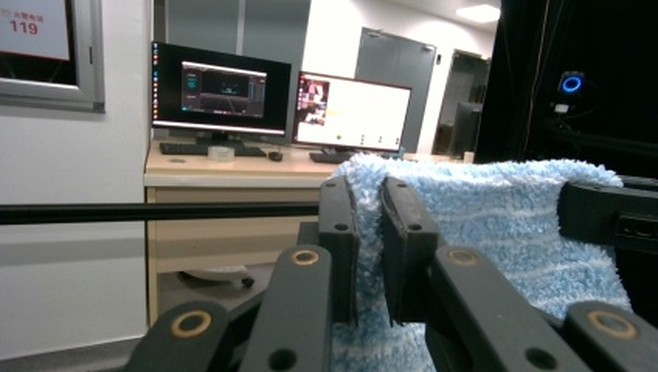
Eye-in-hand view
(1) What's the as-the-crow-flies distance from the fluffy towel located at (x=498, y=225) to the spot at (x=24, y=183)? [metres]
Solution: 1.272 metres
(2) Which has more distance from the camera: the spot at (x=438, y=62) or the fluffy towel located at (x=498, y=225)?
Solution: the spot at (x=438, y=62)
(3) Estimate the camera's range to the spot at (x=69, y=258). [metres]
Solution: 1.078 metres
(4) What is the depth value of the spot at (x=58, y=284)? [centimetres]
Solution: 108.4 centimetres
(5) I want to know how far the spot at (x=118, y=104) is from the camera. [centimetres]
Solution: 101.8 centimetres
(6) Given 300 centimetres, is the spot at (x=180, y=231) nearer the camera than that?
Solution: yes
